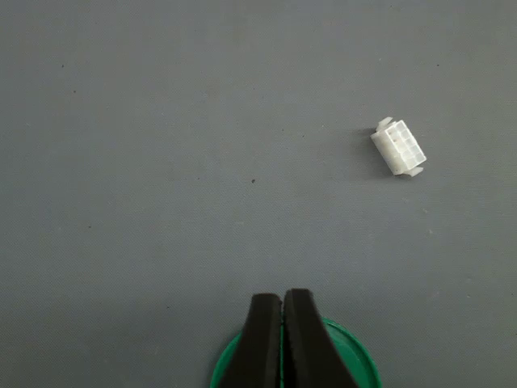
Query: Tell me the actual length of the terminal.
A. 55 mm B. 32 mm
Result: B. 32 mm
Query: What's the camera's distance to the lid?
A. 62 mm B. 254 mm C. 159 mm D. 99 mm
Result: B. 254 mm
